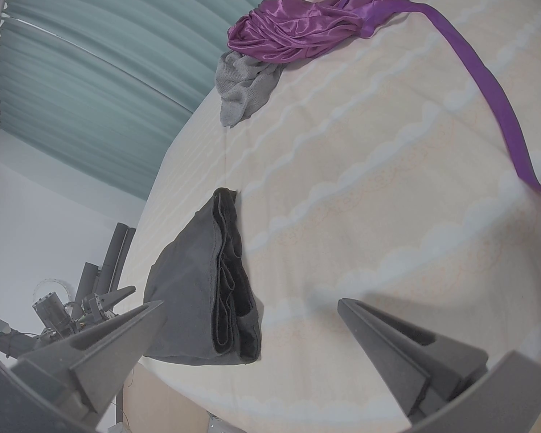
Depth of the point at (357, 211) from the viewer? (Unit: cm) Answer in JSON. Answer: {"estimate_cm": 13.2}
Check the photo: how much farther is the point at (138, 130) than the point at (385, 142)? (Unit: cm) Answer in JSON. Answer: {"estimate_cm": 139.9}
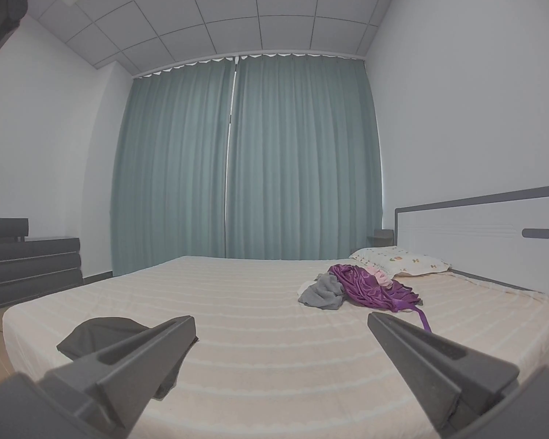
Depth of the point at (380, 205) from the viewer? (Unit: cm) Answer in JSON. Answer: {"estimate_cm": 190.8}
